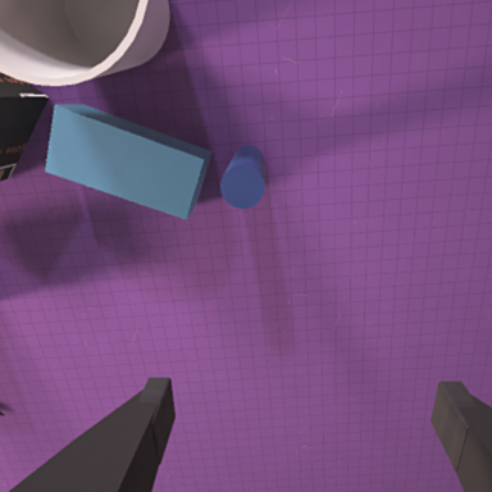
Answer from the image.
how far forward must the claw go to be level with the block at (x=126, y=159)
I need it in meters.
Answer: 0.124 meters
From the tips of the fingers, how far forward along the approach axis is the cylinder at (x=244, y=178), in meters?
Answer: 0.076 meters
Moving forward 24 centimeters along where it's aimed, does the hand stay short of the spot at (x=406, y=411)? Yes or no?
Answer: no
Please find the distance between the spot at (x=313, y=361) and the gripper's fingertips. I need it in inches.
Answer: 8.0 inches
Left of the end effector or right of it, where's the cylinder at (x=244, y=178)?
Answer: left
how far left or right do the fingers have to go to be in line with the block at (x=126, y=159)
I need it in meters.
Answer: left 0.100 meters
